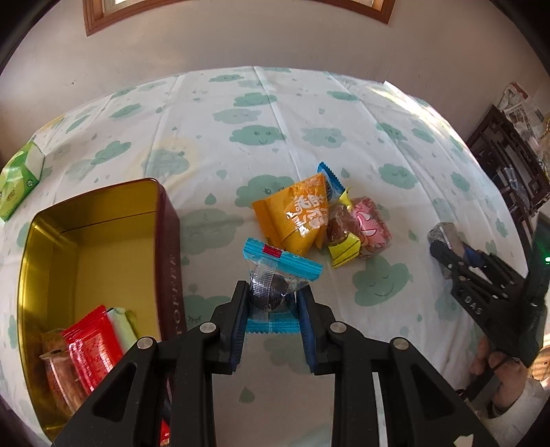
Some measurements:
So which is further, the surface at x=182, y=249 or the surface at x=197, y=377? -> I think the surface at x=182, y=249.
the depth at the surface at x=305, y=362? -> 13.7 cm.
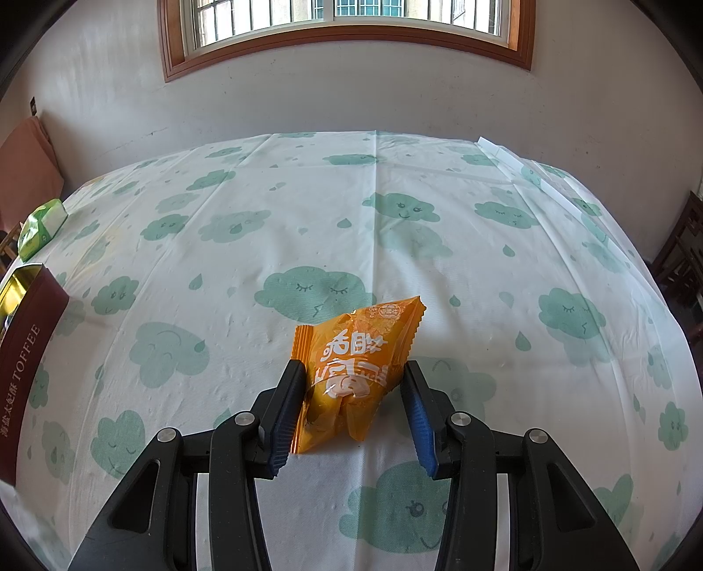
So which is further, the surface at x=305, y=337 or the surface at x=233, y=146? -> I think the surface at x=233, y=146.
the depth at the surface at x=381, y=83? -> 76.3 cm.
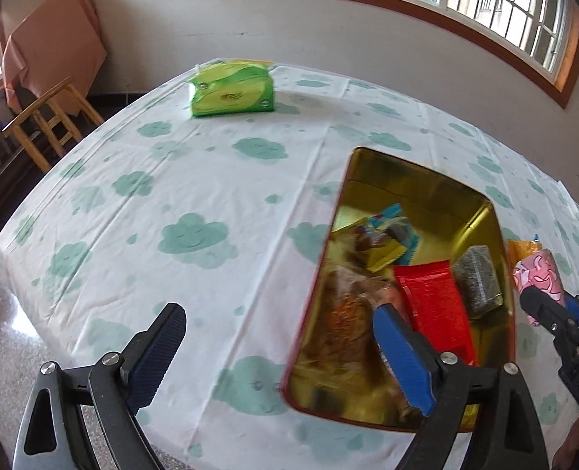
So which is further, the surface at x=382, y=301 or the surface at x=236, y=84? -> I think the surface at x=236, y=84.
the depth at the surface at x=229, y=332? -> 17.4 cm.
